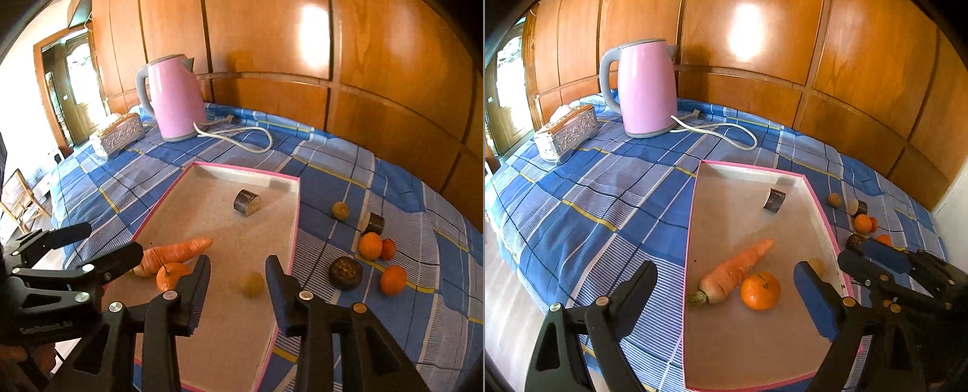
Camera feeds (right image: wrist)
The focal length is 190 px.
To grasp the carrot located at (736, 272), the gripper must open about one inch.
The nearer to the camera, of the pink electric kettle located at (645, 91) and the carrot located at (736, 272), is the carrot.
From the viewpoint of this photo, the stemmed tangerine located at (760, 291) is six inches away.
